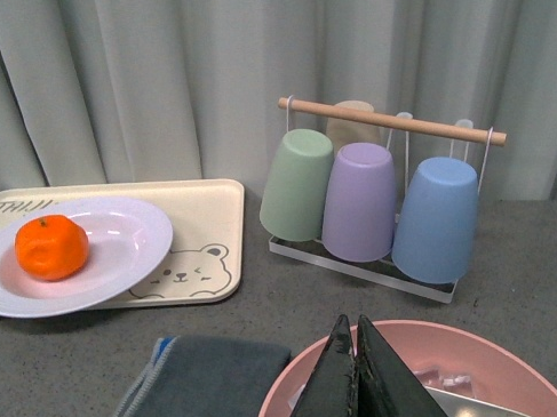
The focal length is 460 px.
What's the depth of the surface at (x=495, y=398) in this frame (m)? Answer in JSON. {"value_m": 0.307}
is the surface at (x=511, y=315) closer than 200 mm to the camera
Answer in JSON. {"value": false}
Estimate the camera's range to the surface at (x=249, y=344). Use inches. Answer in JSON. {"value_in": 16.7}
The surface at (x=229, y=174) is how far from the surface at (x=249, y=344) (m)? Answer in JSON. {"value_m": 0.342}
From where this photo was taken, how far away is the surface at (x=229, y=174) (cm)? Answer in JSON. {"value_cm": 71.1}
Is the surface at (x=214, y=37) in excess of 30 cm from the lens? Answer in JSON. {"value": true}
